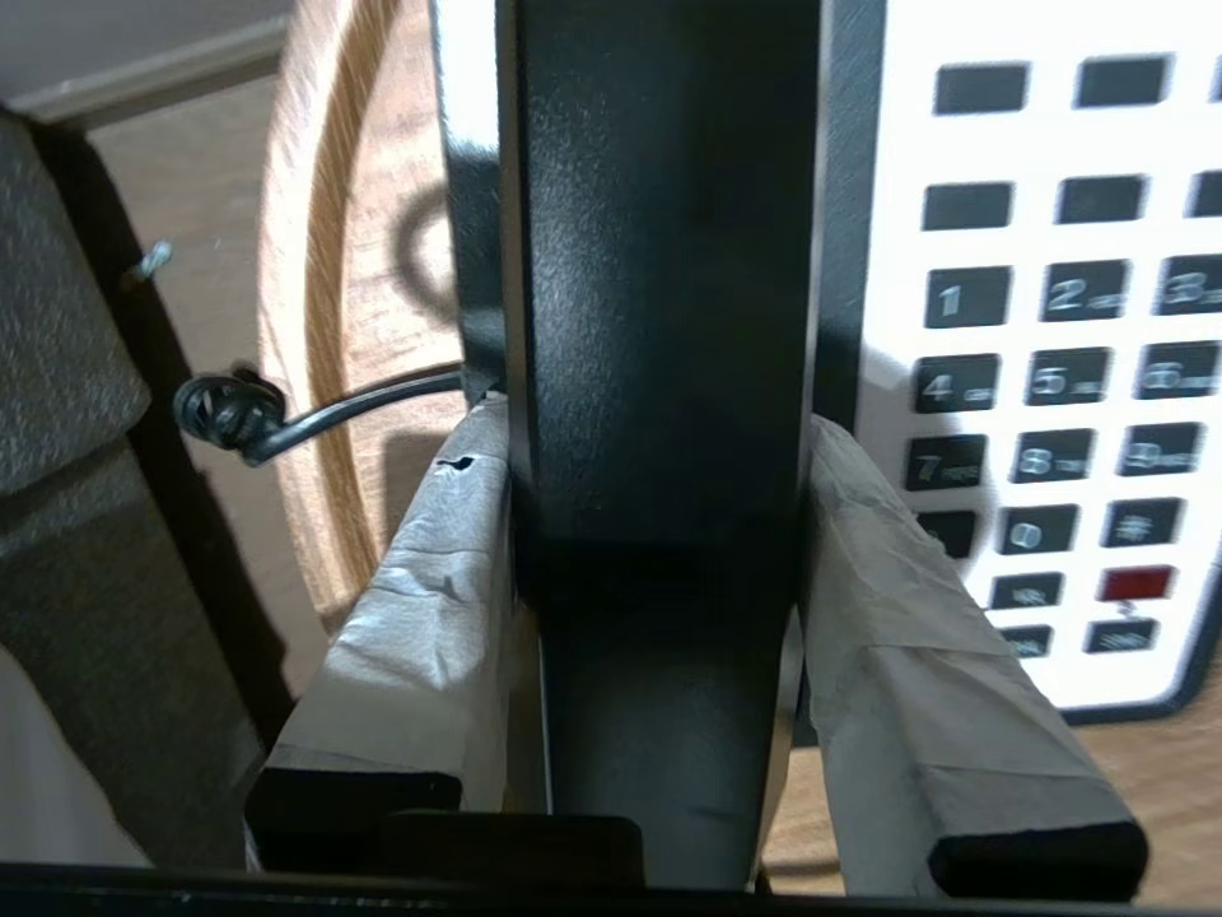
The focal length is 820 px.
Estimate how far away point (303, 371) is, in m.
0.182
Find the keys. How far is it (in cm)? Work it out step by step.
Pixel: (1081, 383)
Edges: (1030, 378), (1105, 375)
Apparent size = √((1105 - 1030)² + (378 - 375)²) = 75 px
Real size ≈ 1.4 cm
Depth = focal length · real size / apparent size = 820 · 1.4 / 75 = 15.3 cm
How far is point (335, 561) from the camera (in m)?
0.196
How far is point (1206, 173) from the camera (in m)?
0.135
